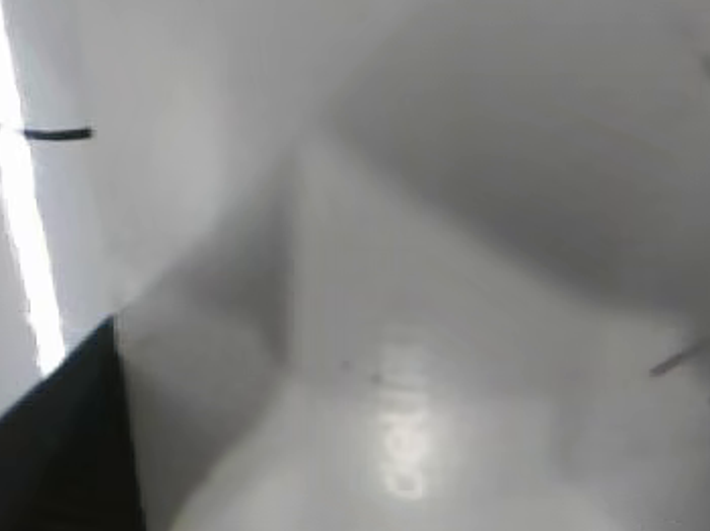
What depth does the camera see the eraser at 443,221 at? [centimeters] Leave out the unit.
9
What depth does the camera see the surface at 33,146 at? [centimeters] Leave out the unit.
17
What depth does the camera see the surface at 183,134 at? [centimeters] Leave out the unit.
9
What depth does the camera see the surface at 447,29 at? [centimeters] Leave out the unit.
8
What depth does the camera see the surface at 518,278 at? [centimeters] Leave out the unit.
9
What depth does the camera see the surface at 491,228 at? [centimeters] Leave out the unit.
9
